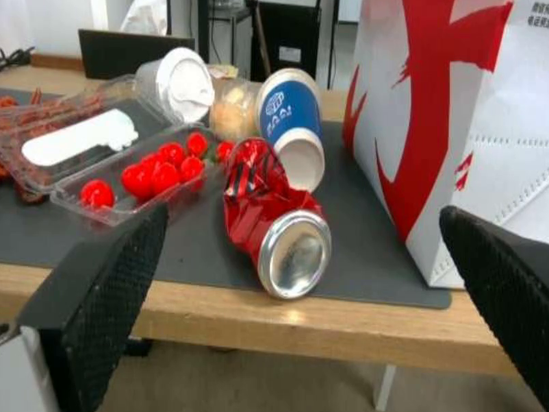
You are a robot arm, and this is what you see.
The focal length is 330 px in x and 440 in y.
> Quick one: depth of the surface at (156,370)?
about 41.5 inches
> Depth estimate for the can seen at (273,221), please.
about 9.1 inches
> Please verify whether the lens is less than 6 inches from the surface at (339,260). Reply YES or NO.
NO
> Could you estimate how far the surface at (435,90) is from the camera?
about 10.0 inches
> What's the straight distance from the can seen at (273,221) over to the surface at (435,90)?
about 5.8 inches
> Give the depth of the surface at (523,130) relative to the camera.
about 9.0 inches
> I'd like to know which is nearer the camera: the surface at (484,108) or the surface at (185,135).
the surface at (484,108)
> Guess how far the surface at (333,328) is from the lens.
about 9.2 inches
